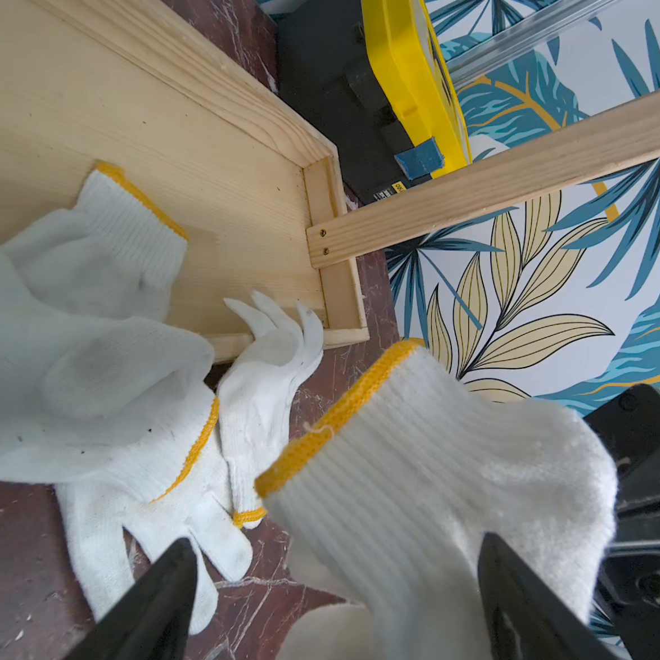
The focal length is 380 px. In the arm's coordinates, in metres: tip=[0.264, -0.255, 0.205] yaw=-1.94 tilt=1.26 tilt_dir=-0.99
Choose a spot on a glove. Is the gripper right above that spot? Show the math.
Glove: pixel (279, 359)
Going straight down, the gripper lands at: (298, 547)
Offset right in the image ≈ 0.098 m (as if seen from straight overhead; perspective puts the point's pixel left of the landing spot)
Offset up in the image ≈ 0.098 m
Image right, in the arm's axes = (cos(yaw), sin(yaw)) = (cos(-1.94), sin(-1.94)) = (-0.361, -0.933)
Image up, in the arm's axes = (-sin(yaw), cos(yaw)) = (0.933, -0.361)
Move = offset right × image right + offset up × image up = 0.098 × (-0.361, -0.933) + 0.098 × (0.933, -0.361) = (0.056, -0.127) m
Target = tip + move = (0.264, -0.255) + (0.056, -0.127) = (0.320, -0.382) m
Distance to move = √(0.056² + (-0.127)²) = 0.139 m
Lined up (within 0.02 m)? 0.139 ≥ 0.02, so no
